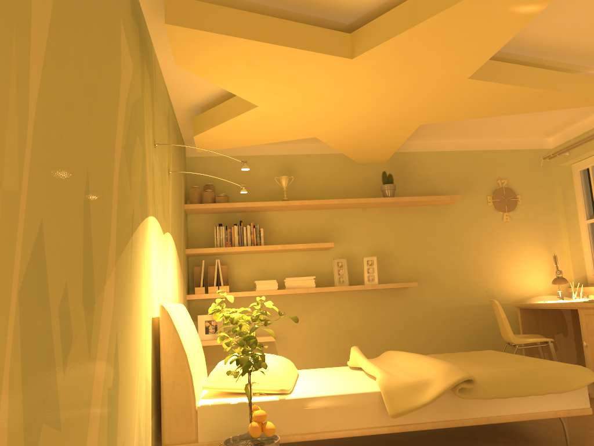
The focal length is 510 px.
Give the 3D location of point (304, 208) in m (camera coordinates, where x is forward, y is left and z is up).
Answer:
(4.89, -0.07, 0.14)

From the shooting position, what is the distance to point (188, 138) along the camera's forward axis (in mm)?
4731

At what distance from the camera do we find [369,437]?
321cm

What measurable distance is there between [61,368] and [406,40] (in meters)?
2.21

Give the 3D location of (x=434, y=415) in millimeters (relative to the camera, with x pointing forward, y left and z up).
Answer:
(2679, -718, -1002)

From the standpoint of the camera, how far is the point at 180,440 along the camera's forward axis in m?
2.53

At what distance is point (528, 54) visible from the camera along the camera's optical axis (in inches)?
135

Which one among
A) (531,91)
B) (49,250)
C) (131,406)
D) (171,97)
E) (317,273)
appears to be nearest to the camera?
(49,250)

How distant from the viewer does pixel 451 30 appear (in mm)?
2566

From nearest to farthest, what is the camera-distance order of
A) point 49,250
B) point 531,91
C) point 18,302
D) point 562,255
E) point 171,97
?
point 18,302 → point 49,250 → point 531,91 → point 171,97 → point 562,255

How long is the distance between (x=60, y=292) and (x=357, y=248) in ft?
12.9

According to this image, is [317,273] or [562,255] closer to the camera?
[317,273]

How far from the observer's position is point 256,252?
482cm

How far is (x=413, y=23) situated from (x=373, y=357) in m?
3.26

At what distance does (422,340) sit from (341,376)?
6.46ft

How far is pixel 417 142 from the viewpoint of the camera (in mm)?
5261

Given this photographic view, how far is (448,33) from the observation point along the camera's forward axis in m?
2.60

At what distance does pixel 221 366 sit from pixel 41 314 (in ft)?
5.90

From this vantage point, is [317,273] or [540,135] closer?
[317,273]

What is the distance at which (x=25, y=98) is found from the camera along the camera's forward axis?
1.09 m

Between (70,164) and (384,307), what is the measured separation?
3987mm

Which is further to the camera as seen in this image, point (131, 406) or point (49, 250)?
point (131, 406)

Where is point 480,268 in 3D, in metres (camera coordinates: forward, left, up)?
(5.13, -1.83, -0.45)
